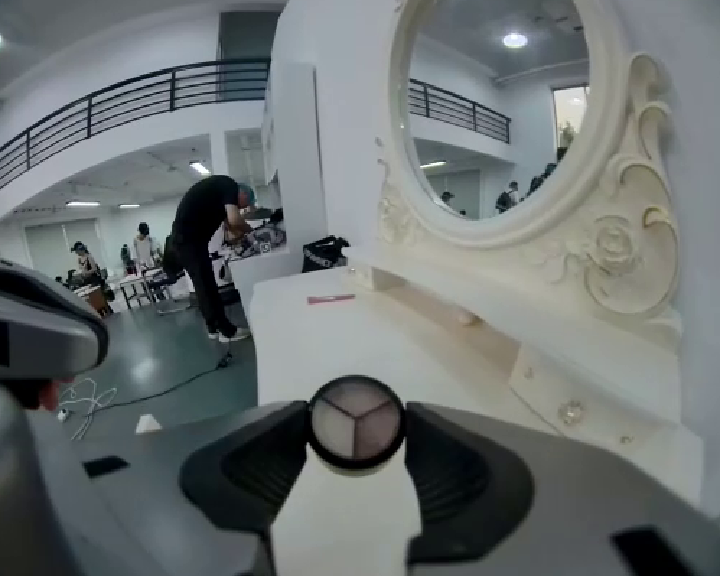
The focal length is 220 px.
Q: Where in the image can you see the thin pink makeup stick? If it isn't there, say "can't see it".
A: (x=332, y=298)
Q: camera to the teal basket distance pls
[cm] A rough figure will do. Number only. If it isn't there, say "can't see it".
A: can't see it
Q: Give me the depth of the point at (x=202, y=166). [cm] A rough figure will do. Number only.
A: 338
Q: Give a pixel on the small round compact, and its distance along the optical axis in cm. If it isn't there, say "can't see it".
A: (x=358, y=423), 9 cm
